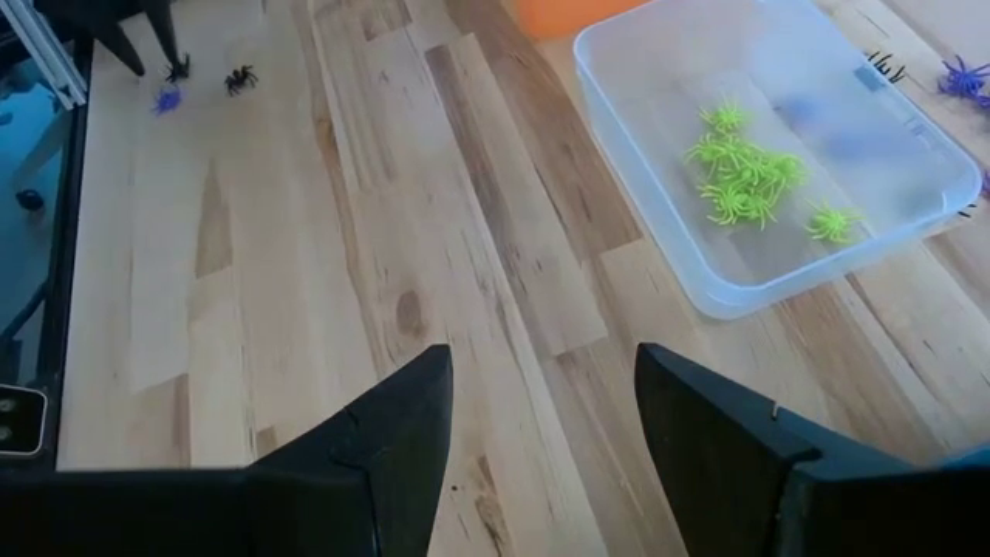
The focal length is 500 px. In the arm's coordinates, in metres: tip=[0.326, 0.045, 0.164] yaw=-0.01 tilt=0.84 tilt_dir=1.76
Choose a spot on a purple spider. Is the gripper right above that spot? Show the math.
Purple spider: at (964, 82)
Spot straight below the gripper: (599, 458)
Error right in the picture: about 0.240 m
Error up in the picture: about 0.212 m
Picture right, in the arm's axes = (cos(yaw), sin(yaw)) = (cos(-0.01), sin(-0.01)) = (1.000, -0.010)
Picture up, in the arm's axes = (-sin(yaw), cos(yaw)) = (0.010, 1.000)
Move = error right * picture right + error up * picture up = 0.240 * (1.000, -0.010) + 0.212 * (0.010, 1.000) = (0.242, 0.210) m
New position = tip + move = (0.326, 0.045) + (0.242, 0.210) = (0.568, 0.255) m
Distance to move = sqrt(0.242^2 + 0.210^2) = 0.320 m
Lined up (within 0.02 m)? 0.320 >= 0.02, so no
